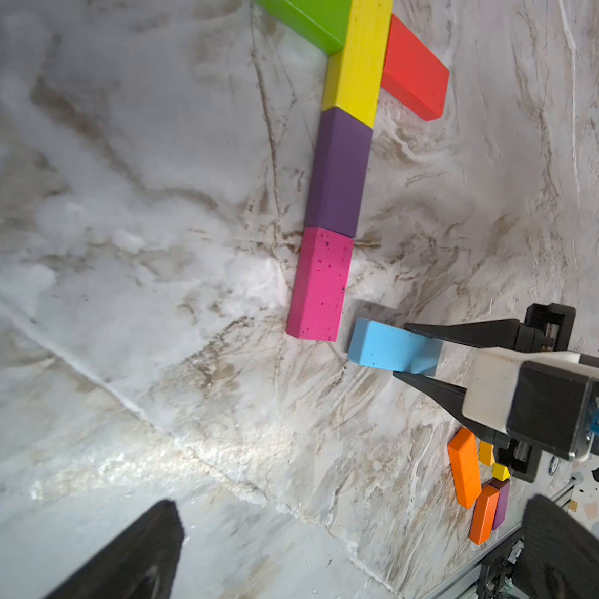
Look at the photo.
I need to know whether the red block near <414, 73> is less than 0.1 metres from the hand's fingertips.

no

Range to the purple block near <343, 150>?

0.194 metres

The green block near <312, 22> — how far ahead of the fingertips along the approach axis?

0.150 metres

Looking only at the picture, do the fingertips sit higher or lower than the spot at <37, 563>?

higher

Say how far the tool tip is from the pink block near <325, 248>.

0.135 metres

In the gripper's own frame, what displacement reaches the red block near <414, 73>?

0.040 metres to the right, 0.119 metres up, 0.199 metres forward

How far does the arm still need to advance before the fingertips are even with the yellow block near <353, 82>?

0.164 metres

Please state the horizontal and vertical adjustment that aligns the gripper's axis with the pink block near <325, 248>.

0.015 metres to the left, 0.032 metres up

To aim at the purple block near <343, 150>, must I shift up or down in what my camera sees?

up

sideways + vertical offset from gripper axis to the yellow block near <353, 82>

0.001 metres to the right, 0.111 metres up

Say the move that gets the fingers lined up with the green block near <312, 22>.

0.019 metres to the left, 0.133 metres up

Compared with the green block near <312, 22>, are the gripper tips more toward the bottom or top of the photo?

bottom

